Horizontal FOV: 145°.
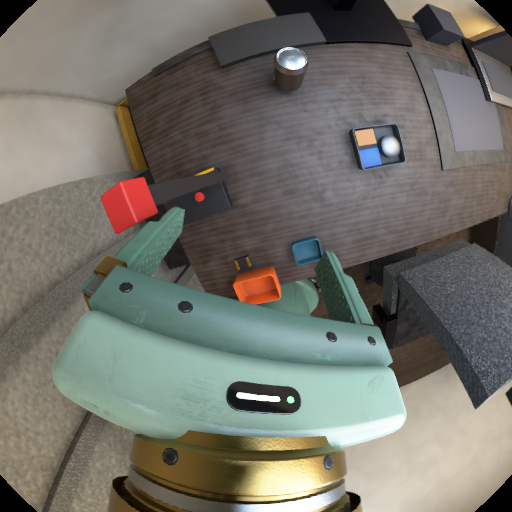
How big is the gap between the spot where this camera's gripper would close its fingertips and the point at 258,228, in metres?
0.350

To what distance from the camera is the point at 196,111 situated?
1.254 feet

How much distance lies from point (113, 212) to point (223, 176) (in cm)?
28.9

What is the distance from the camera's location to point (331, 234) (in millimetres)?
487

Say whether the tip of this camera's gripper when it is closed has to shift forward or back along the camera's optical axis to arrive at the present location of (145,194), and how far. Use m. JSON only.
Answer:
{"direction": "back", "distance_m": 0.022}

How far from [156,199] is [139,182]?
0.028 m

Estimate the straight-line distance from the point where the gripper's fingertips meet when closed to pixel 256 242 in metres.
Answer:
0.363

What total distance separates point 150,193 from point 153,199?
12 millimetres

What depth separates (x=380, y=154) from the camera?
1.256ft

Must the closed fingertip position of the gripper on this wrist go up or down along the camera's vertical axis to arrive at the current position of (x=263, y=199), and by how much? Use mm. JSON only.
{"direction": "up", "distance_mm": 122}

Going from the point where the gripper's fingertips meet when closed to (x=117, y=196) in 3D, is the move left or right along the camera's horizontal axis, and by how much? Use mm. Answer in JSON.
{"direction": "left", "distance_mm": 92}

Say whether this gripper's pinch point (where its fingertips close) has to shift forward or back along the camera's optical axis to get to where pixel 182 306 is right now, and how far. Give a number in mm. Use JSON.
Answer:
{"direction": "back", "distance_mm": 95}

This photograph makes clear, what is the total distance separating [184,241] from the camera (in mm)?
531

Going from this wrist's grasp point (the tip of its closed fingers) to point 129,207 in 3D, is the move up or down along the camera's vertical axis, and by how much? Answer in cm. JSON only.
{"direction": "up", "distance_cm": 2.0}

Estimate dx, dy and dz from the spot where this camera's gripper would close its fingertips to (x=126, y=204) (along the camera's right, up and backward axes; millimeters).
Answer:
(-84, 22, 40)

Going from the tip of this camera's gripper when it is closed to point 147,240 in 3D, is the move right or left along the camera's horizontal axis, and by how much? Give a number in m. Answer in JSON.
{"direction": "left", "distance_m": 0.056}

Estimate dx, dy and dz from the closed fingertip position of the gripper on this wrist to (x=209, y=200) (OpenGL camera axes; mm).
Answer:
(-106, 116, -295)

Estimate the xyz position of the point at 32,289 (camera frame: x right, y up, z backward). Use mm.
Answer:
(-553, -83, -275)

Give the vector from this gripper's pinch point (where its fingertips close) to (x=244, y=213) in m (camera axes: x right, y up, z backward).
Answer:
(-0.027, 0.092, -0.332)

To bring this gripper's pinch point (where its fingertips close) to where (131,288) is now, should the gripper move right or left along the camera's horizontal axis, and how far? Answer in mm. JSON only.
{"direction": "left", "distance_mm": 38}
